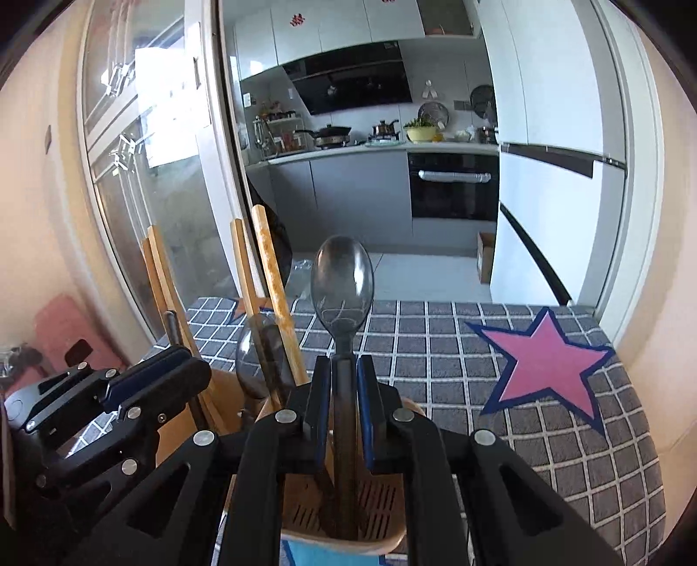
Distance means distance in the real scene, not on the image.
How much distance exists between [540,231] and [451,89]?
1729 mm

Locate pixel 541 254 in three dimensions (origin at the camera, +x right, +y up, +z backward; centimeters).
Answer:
(52.9, 11.5, -55.8)

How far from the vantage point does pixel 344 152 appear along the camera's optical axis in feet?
5.187

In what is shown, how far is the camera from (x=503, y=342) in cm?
30.5

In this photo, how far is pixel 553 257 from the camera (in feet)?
1.563

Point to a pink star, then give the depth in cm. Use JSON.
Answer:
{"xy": [545, 362], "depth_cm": 25.8}

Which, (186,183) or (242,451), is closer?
(242,451)

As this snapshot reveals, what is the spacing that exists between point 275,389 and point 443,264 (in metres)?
1.705

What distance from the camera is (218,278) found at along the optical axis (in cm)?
66.9

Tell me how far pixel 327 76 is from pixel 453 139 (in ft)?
3.670

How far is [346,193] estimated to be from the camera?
173.7cm

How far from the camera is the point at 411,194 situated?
1.605m

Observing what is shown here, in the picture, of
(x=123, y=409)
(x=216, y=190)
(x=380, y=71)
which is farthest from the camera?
(x=380, y=71)

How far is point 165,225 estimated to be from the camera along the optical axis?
54.0 cm

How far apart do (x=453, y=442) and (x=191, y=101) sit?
541 millimetres

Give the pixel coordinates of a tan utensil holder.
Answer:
(384, 542)

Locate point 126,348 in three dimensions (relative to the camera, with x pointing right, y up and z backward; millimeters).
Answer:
(-959, -226, -899)

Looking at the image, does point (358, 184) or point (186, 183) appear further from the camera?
point (358, 184)

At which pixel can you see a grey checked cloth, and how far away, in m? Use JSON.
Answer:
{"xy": [436, 348], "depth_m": 0.320}

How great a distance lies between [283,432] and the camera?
0.071 metres
